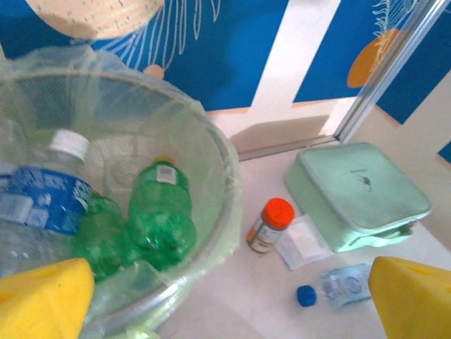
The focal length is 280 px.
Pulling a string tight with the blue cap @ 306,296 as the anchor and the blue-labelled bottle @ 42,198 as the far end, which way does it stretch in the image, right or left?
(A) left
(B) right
(A) left
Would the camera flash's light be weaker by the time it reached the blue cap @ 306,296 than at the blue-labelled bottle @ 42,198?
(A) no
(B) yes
(B) yes
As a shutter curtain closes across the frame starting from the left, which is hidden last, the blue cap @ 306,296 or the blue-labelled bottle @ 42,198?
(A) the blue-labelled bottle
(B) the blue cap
(B) the blue cap
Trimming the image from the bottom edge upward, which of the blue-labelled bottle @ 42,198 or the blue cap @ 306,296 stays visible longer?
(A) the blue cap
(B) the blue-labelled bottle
(B) the blue-labelled bottle
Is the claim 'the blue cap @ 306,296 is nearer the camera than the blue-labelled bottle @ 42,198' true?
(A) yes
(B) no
(B) no
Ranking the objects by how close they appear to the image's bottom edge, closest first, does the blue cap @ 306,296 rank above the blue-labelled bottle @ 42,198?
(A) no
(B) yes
(B) yes
